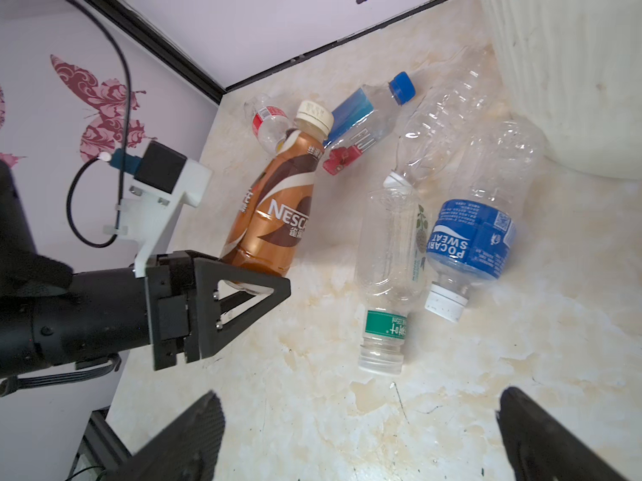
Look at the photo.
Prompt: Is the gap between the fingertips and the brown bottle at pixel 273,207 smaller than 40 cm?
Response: Yep

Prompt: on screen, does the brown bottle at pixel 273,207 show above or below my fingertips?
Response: Above

